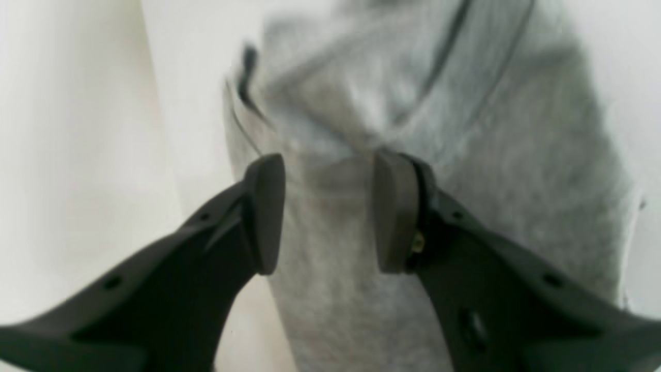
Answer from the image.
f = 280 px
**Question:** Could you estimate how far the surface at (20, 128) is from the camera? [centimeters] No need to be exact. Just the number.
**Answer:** 25

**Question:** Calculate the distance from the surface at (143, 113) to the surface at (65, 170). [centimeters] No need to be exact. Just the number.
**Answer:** 9

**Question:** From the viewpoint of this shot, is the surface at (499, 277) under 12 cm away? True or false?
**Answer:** True.

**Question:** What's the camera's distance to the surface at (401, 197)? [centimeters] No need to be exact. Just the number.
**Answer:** 8

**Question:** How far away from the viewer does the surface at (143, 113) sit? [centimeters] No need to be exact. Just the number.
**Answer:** 27

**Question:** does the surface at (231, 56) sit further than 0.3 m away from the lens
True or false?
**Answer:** False.

